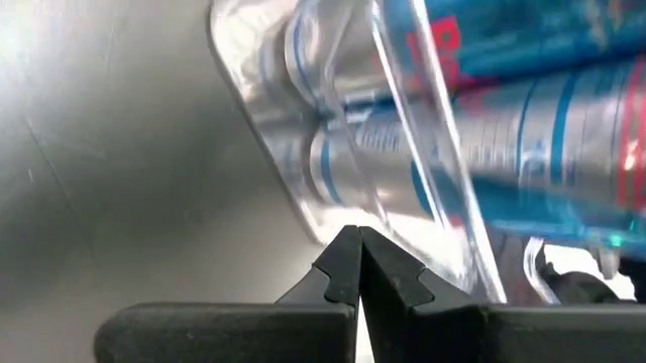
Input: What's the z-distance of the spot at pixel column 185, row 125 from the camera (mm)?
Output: Its depth is about 134 mm.
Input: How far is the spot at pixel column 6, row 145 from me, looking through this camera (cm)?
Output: Somewhere near 10 cm.
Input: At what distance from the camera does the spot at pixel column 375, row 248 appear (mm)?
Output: Roughly 85 mm.
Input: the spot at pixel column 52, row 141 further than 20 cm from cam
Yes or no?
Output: No.
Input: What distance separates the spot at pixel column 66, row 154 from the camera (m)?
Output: 0.11 m or so.
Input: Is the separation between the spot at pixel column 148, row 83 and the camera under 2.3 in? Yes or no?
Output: No.
